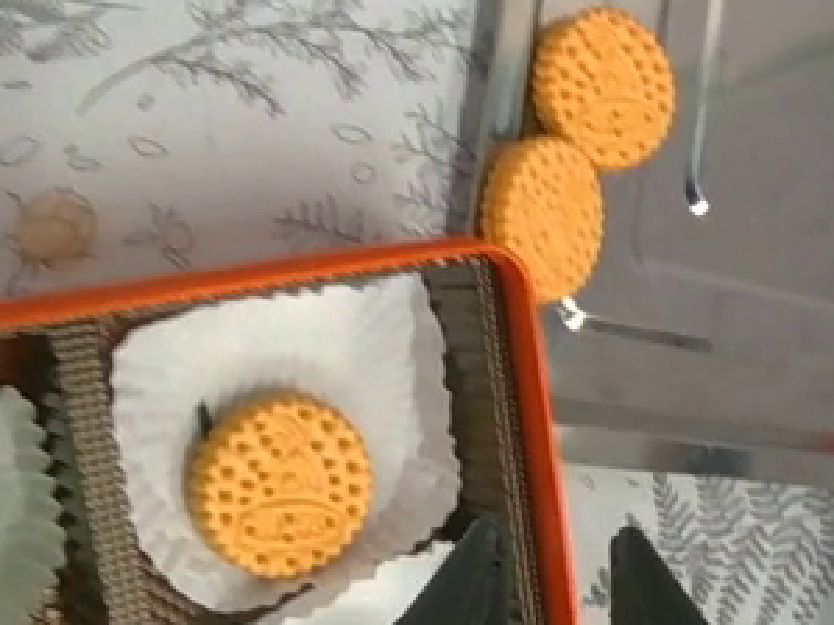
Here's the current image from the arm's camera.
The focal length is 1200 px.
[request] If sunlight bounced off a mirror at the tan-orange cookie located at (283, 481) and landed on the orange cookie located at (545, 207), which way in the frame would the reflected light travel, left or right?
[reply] right
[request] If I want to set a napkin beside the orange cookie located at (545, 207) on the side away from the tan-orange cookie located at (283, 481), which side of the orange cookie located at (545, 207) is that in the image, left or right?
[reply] right
